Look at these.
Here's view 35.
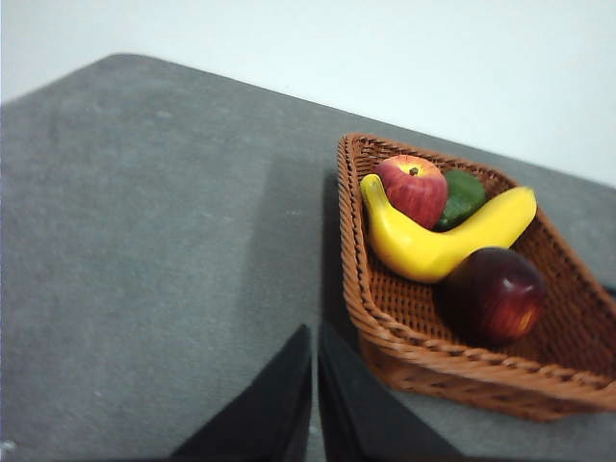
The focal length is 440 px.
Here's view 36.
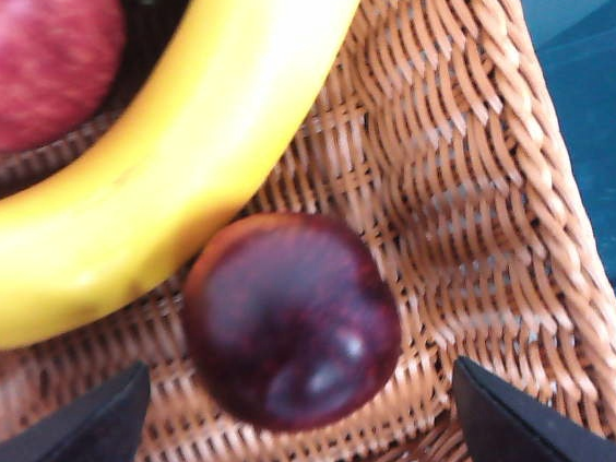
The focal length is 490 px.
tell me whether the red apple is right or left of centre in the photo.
left
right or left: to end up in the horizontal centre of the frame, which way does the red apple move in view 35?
left
